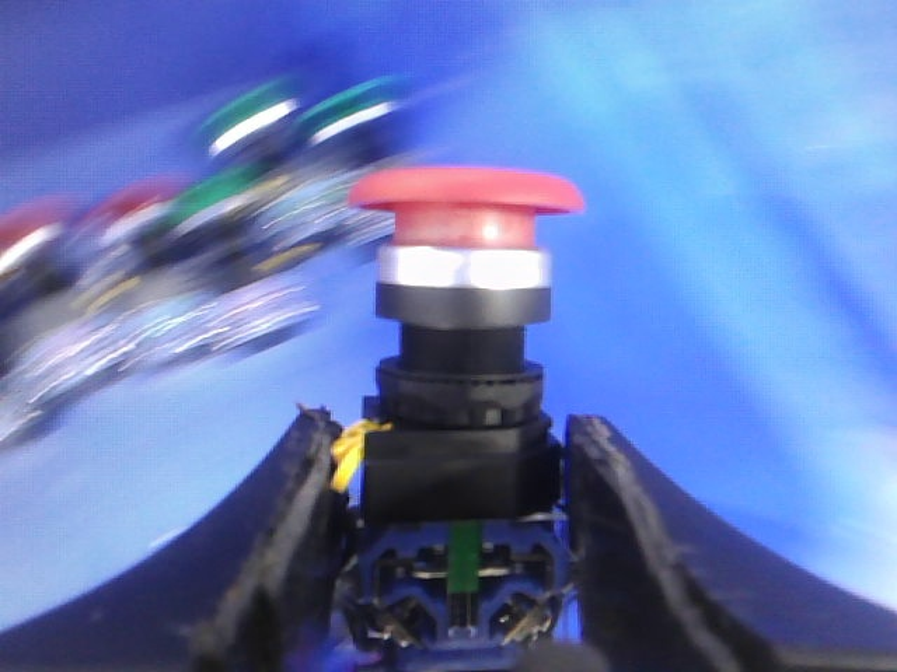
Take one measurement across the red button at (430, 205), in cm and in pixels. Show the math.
Real size ≈ 3.5 cm
Opposite edges: (350, 203), (566, 211)
Apparent size = √((566 - 350)² + (211 - 203)²) = 216 px
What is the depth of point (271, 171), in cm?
33.8
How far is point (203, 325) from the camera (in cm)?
30.9
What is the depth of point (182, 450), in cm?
31.5
